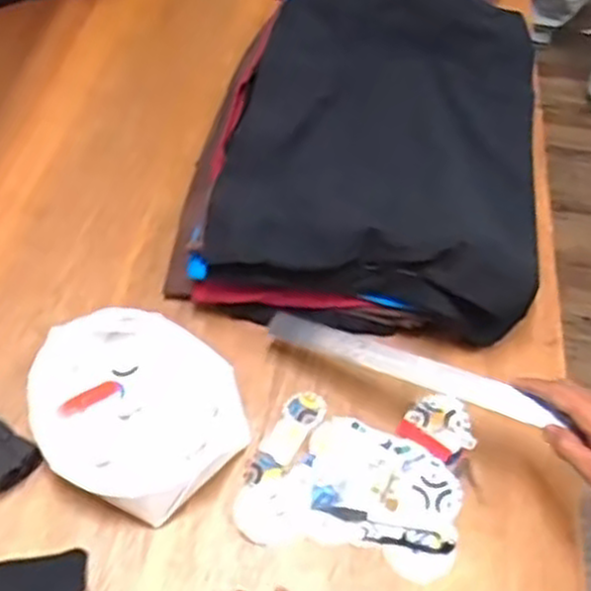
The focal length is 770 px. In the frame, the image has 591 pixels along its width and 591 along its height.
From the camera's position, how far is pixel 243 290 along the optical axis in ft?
2.561

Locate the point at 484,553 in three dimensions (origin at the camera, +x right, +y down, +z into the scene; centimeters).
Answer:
(17.0, 23.0, 69.0)

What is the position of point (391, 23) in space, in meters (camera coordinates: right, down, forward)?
(0.124, -0.353, 0.965)

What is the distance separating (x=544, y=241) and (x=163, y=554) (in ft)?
1.707

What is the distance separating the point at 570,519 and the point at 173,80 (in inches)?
27.79

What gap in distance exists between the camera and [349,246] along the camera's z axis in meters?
0.741

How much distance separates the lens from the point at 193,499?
2.341ft

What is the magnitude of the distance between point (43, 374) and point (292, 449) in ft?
0.792

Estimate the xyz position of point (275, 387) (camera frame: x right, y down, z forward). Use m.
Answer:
(-0.019, 0.091, 0.774)

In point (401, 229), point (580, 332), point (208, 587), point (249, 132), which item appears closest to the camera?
point (208, 587)

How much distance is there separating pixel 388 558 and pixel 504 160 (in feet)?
1.561

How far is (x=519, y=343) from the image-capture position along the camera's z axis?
79.6cm

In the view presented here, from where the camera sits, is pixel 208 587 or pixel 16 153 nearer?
pixel 208 587

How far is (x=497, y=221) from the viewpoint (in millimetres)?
798

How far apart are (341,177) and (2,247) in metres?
0.387

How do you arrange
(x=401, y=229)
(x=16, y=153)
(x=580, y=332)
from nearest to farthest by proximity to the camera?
1. (x=401, y=229)
2. (x=16, y=153)
3. (x=580, y=332)

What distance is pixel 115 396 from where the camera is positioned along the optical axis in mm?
754

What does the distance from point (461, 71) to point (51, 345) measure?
0.586 meters

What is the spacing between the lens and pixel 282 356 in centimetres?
79.3

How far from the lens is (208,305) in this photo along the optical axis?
81.1 cm

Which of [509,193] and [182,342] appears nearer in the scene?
[182,342]

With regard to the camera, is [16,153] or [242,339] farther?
[16,153]

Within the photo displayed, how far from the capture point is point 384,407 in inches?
30.34
